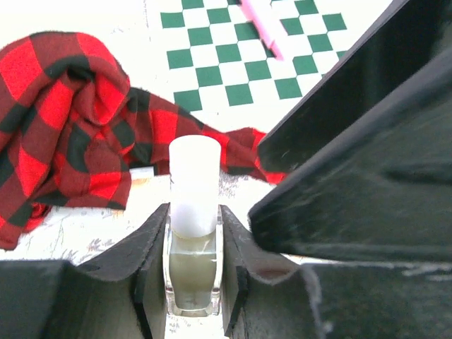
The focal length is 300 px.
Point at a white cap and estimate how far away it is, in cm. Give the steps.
Location: (194, 150)
Edges: (194, 135), (194, 236)
Span in the image = 236 − 135 = 101 px
Actual span ≈ 3.2 cm
Depth = focal length × actual span / span in the image = 300 × 3.2 / 101 = 9.5 cm
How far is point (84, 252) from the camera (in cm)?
35.6
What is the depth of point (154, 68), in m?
0.445
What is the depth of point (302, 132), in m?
0.107
